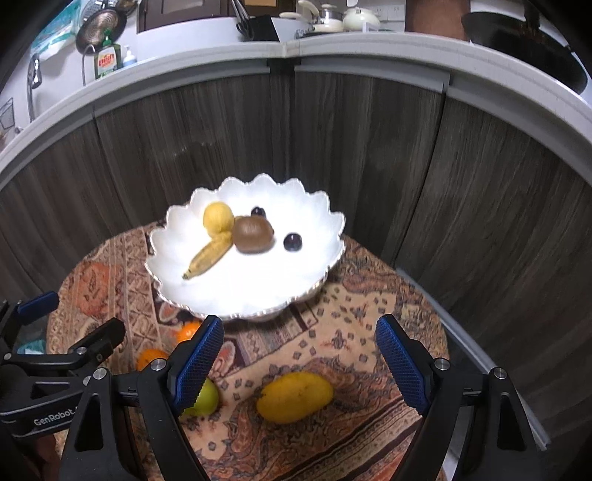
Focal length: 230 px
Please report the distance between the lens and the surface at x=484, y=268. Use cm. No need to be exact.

24 cm.

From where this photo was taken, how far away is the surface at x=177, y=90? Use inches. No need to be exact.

13 in.

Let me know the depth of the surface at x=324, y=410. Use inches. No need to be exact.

8 in.

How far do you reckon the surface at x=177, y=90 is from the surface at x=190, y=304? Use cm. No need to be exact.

42 cm.

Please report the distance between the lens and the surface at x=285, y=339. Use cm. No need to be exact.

26 cm.

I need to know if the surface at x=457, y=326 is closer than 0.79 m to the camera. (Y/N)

Y.

